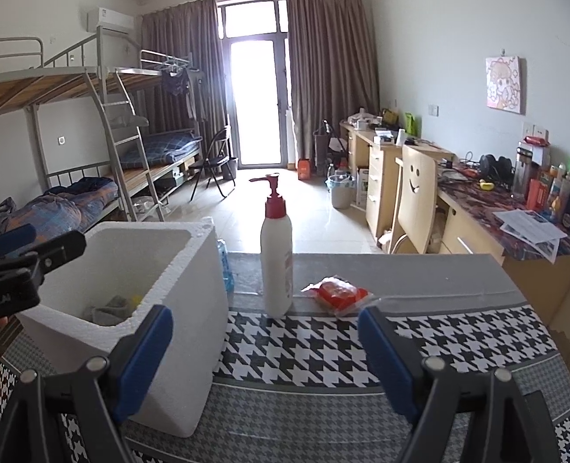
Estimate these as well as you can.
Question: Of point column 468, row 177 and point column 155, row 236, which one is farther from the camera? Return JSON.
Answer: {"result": "point column 468, row 177"}

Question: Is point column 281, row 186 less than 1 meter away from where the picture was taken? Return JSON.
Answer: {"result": false}

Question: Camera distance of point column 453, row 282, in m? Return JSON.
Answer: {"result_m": 0.414}

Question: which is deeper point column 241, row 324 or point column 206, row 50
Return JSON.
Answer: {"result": "point column 206, row 50"}

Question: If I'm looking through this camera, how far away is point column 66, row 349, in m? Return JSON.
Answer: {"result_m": 0.142}

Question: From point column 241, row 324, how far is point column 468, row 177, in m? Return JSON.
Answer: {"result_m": 1.173}

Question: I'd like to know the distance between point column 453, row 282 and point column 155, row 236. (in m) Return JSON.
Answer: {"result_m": 0.481}

